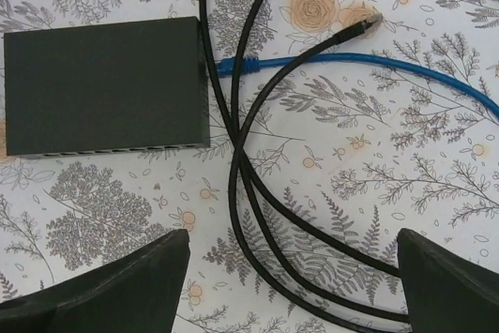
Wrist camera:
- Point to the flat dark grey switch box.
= 104,83
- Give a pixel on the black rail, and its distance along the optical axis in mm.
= Not in the image
